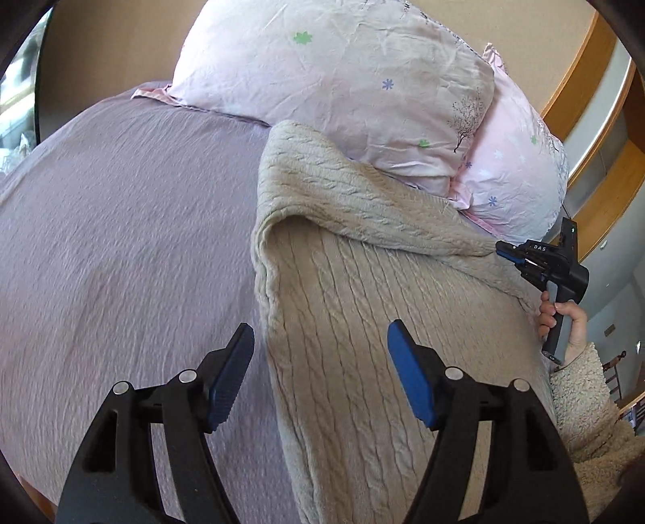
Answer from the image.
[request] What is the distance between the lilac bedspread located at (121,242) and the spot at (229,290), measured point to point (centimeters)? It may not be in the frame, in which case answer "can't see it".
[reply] 8.4 centimeters
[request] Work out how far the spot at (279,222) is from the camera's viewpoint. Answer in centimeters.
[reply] 18.8 centimeters
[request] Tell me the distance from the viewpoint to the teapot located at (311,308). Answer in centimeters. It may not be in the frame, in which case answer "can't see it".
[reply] can't see it
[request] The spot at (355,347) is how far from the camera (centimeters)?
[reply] 15.1 centimeters
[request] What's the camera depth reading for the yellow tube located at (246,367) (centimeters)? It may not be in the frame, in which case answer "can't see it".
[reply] can't see it
